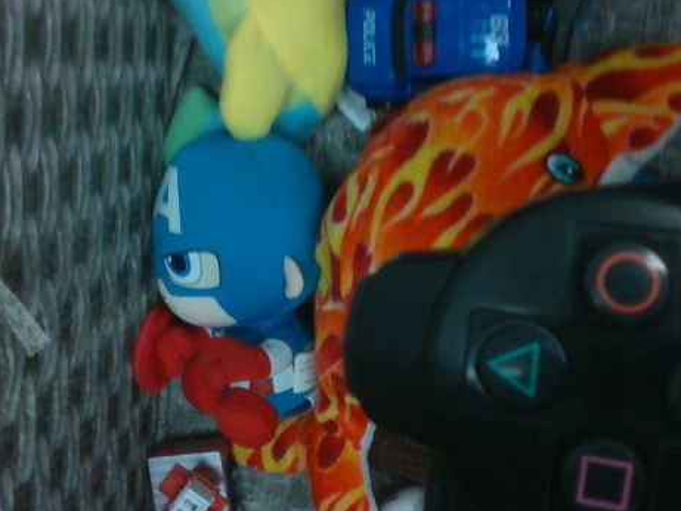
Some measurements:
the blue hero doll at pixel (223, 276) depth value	0.385 m.
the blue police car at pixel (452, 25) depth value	0.386 m.
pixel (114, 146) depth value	0.373 m.
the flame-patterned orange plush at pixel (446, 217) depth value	0.353 m.
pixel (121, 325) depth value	0.411 m.
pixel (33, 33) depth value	0.298 m.
